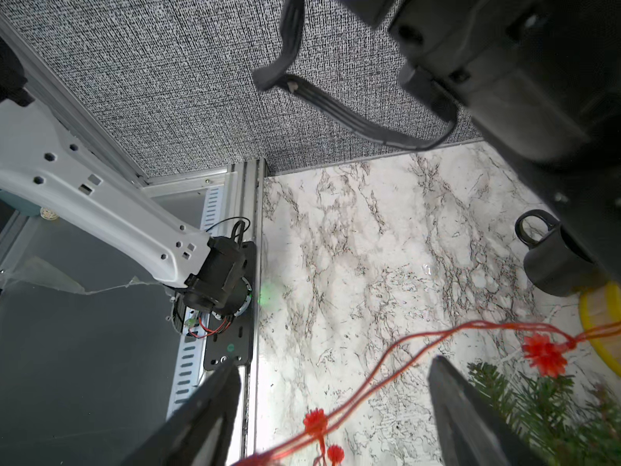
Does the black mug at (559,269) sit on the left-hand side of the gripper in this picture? No.
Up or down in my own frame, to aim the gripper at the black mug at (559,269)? Down.
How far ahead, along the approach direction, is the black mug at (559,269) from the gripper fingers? About 23.9 cm.
